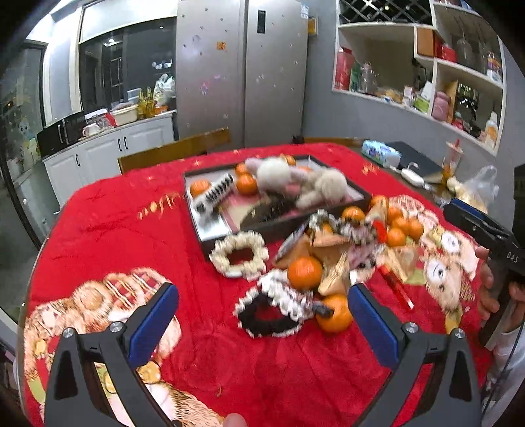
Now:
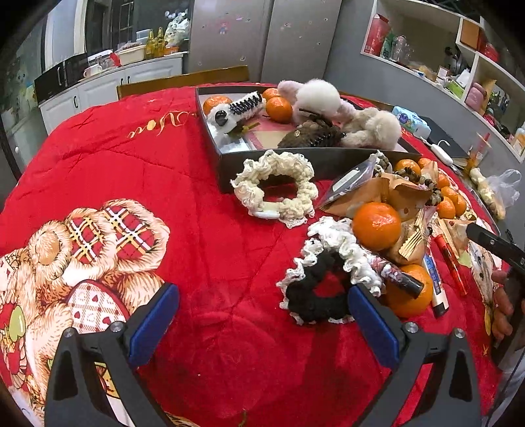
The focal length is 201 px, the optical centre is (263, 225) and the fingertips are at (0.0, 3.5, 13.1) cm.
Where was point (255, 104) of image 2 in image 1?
[227, 185]
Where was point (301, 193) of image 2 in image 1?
[255, 257]
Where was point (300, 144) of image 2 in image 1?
[255, 220]
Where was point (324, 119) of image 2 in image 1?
[276, 192]
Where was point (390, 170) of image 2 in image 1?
[332, 222]
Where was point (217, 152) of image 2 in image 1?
[198, 237]
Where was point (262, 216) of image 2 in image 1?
[230, 276]
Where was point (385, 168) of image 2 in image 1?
[325, 223]
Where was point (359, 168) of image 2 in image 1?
[295, 232]
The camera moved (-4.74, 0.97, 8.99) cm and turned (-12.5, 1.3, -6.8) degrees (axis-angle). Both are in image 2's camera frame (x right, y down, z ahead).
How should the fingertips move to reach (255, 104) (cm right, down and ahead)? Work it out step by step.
In image 1: (227, 185)
Lens distortion: too large to triangulate
Estimated depth ≈ 23.6 cm
Right of the camera ≈ -1.1 cm
Down from the camera ≈ -16.2 cm
Offset = (right, down, depth) - fingertips = (-1.1, -16.2, 23.6) - (0.0, 3.5, 13.1) = (-1.1, -19.7, 10.5) cm
Between the fingers? no
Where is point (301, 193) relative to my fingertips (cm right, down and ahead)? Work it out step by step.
In image 1: (255, 257)
Lens distortion: small
Corrected for the turn = (255, 257) rotated by (12.5, -1.3, 6.8) degrees = (249, 212)
Shift in x = 249 - 301 = -52 px
Pixels from centre = 249 - 263 = -14 px
Depth = (focal length · move right - pixels from centre · move ahead) / shift = (201 · (-4.74) - (-14) · 8.99) / (-52) = (-952.74 - (-125.86)) / (-52) = -826.88 / (-52) = 15.9 cm
Right of the camera = (x - centre x) · depth / focal length = (301 - 263) · 15.9 / 201 = 3.0 cm
Down from the camera = (y - centre y) · depth / focal length = (193 - 225) · 15.9 / 201 = -2.5 cm
Offset = (right, down, depth) - fingertips = (3.0, -2.5, 15.9) - (0.0, 3.5, 13.1) = (3.0, -6.0, 2.8) cm
Between the fingers? no
